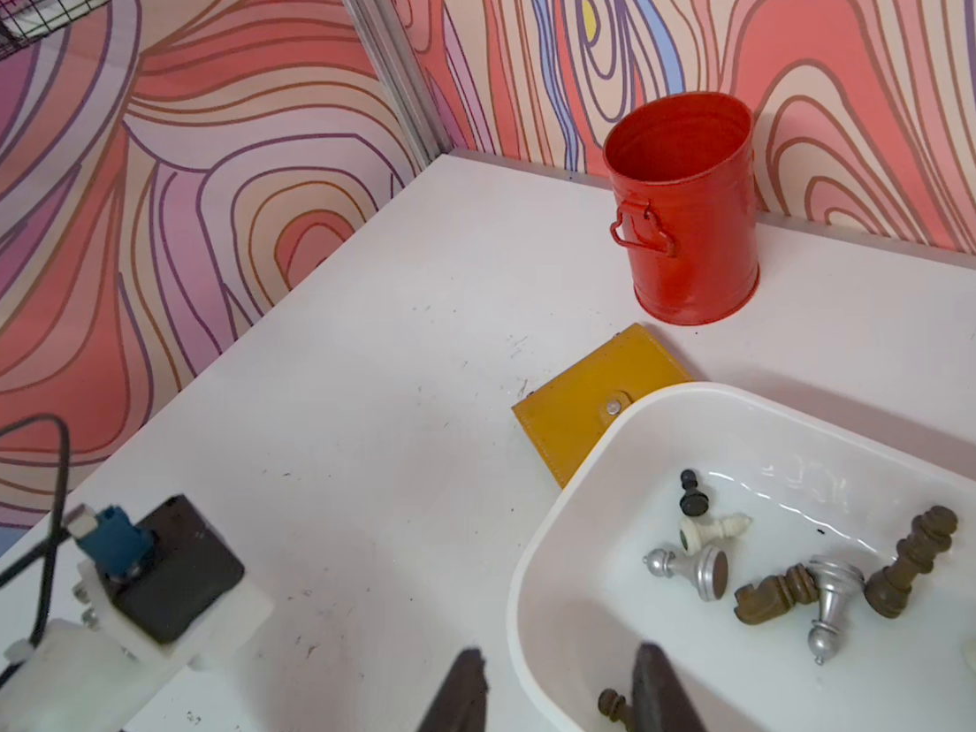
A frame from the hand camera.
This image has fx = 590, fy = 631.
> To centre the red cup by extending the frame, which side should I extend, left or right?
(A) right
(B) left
A
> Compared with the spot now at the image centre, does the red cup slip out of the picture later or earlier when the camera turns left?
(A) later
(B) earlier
B
